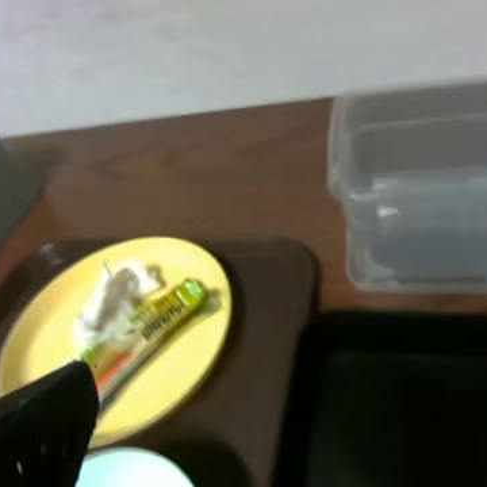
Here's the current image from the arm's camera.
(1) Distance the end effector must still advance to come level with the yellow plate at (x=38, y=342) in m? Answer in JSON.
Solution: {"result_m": 0.215}
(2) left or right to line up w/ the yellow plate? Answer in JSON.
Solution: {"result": "left"}
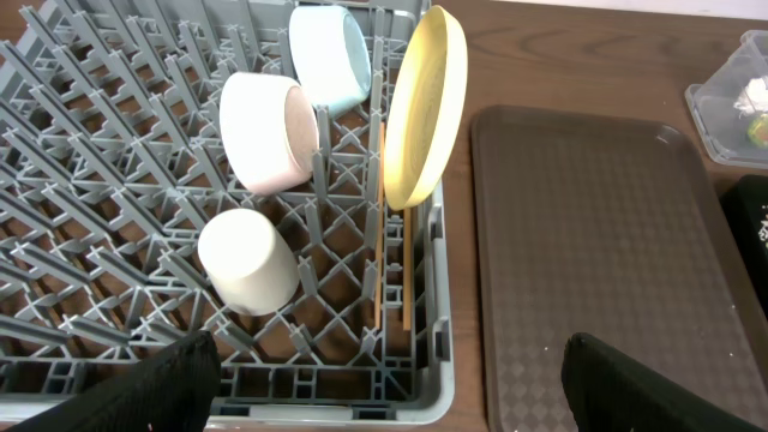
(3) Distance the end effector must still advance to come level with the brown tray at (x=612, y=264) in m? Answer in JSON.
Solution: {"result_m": 0.294}
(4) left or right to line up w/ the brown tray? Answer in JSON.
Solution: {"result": "right"}
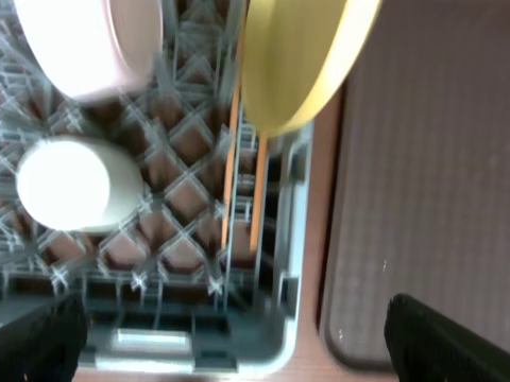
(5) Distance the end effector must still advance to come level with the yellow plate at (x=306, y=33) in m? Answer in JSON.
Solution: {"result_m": 0.192}
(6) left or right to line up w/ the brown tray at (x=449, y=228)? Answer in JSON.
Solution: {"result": "right"}
